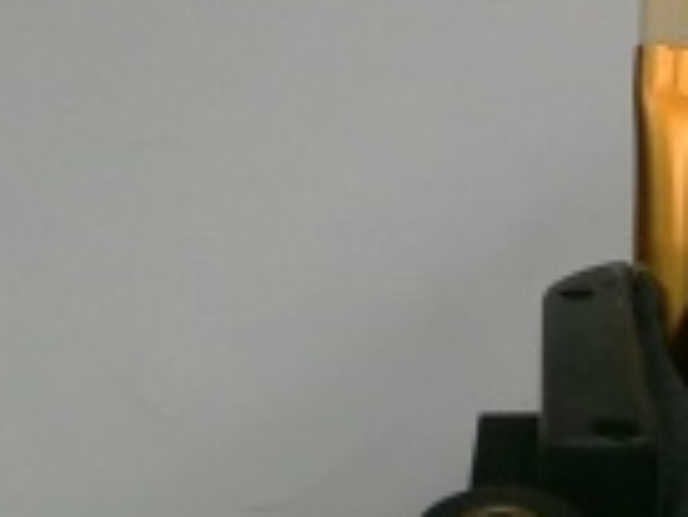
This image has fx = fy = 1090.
Query: Distance of the point at (87, 394) relative to the point at (97, 82) (millimeters)? No need to be exact. Number only.
Result: 74
Query: The point at (248, 42) — depth (millimeters)? No need to be exact. Number only.
Result: 256
Query: Estimate depth: the point at (615, 489). Answer in millimeters. No need to be exact. Number only.
Result: 75
Query: Not the pixel distance, the real one: how far is the point at (248, 42) from the point at (519, 228) (millimeters)? No need to be exact. Number only.
Result: 79
Query: Could you estimate how far the point at (87, 394) is from the camera (millimeters)? No need to be exact. Number only.
Result: 228
Query: Checking: how far is the point at (615, 489) from the point at (163, 188) (millimeters)? No need to be exact. Number only.
Result: 181
